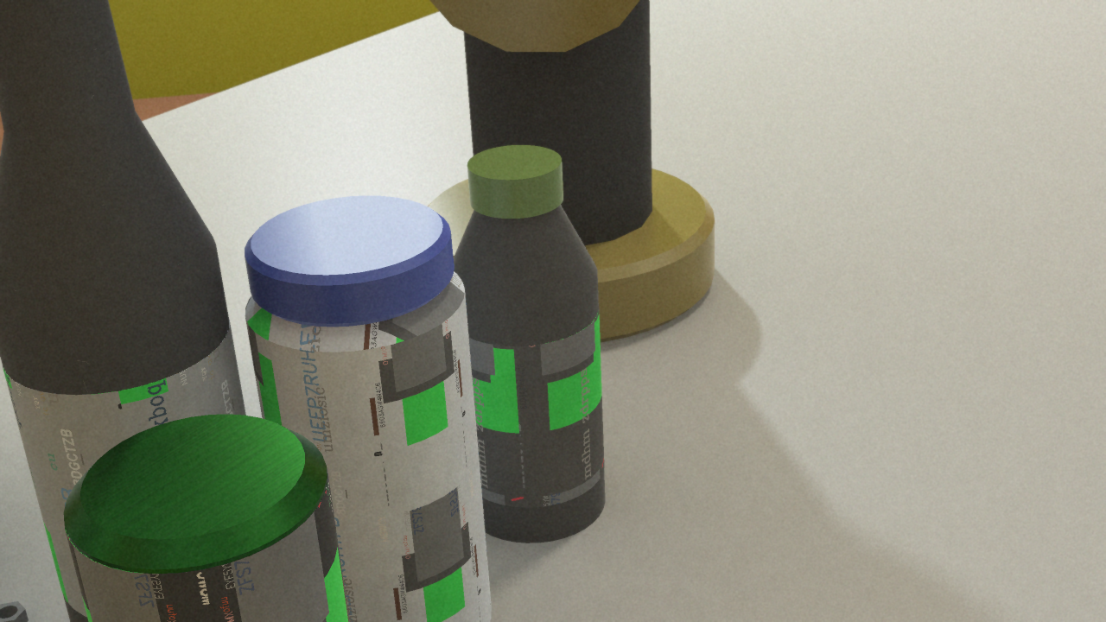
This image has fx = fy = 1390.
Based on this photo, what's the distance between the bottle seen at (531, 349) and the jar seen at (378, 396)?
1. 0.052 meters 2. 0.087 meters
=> 2
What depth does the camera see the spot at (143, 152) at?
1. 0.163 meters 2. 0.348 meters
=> 2
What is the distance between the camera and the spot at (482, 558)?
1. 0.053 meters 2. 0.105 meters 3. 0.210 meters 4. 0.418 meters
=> 4
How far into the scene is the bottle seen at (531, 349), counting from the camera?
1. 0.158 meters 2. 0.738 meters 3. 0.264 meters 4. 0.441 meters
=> 4
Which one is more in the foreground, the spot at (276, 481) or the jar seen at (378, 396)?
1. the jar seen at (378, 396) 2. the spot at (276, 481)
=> 2
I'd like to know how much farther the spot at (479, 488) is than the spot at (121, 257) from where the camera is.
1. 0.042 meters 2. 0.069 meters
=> 2
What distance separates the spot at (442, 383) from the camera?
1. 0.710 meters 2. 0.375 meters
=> 2
